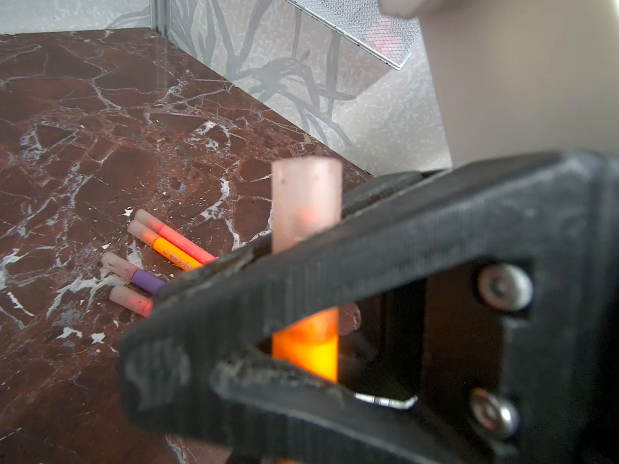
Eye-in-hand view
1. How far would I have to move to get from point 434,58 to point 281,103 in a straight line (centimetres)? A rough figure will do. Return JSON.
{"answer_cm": 66}
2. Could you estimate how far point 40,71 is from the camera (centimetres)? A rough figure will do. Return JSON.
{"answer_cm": 40}
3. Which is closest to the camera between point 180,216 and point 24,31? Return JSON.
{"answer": "point 180,216"}
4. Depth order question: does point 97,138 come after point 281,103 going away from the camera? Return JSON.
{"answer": false}
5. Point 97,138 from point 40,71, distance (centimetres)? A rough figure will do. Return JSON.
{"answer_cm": 17}
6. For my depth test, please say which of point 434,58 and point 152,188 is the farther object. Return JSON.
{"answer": "point 152,188"}
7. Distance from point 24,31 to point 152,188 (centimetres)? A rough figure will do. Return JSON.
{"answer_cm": 43}
